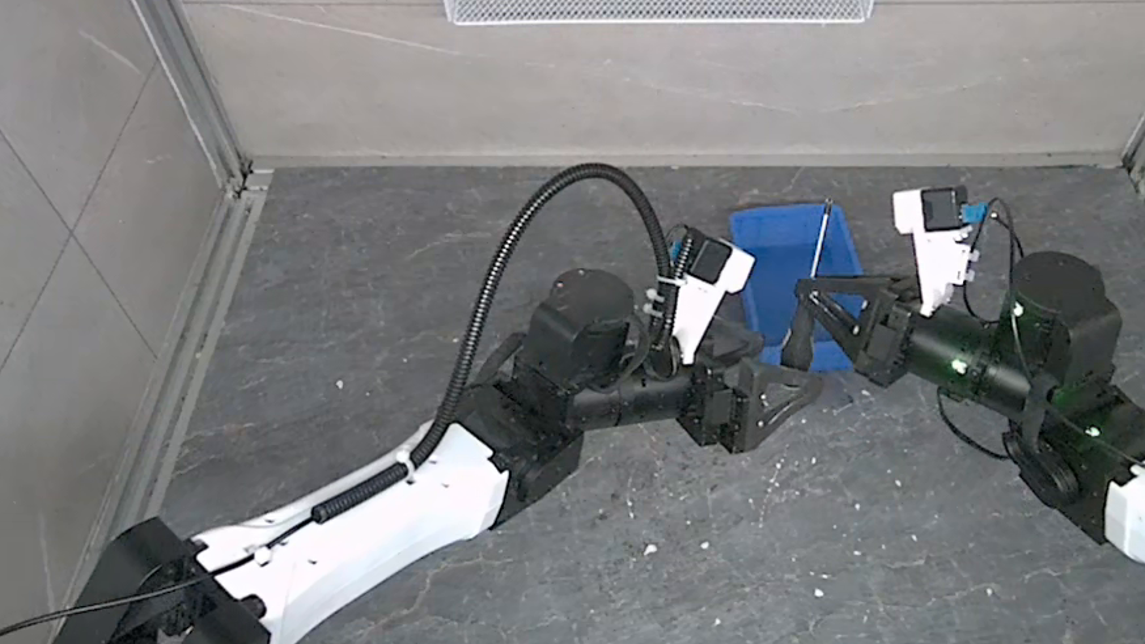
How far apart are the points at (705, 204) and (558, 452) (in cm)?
62.0
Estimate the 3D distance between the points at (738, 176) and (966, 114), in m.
0.30
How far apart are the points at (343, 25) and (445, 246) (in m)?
0.28
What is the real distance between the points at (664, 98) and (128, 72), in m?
0.61
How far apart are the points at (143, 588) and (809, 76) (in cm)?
92.9
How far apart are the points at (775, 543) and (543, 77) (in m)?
0.61
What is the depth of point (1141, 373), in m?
1.04
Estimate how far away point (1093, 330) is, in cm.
58.5
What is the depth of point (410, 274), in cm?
113.0
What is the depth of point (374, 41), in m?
1.13
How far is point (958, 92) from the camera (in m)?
1.19
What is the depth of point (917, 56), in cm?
115.3
